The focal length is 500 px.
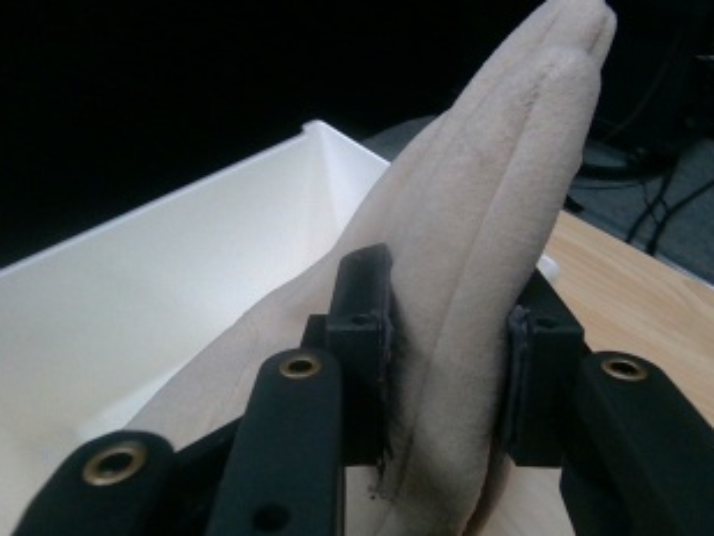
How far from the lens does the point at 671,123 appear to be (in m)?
1.367

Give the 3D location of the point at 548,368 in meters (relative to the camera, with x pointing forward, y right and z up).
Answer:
(0.074, 0.029, -0.015)

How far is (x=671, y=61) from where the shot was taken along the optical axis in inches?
49.53

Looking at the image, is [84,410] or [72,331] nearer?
[72,331]

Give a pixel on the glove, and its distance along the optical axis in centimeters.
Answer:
(437, 430), 8.5 centimeters

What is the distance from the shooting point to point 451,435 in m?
0.084

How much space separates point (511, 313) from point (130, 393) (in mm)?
369

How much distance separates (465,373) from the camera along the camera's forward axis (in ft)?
0.270

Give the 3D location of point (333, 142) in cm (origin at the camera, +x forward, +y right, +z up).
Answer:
(36.1, -1.6, 9.0)

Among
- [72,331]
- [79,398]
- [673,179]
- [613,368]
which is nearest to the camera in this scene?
[613,368]

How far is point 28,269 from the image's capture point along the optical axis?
30.1cm

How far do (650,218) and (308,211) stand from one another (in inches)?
50.27

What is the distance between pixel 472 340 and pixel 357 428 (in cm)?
2.3

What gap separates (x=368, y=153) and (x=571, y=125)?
262mm

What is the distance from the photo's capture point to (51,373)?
1.111 ft

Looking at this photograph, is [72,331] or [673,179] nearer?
[72,331]

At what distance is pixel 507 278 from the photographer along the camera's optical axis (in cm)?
8.0

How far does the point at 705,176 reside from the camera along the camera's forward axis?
4.742 feet
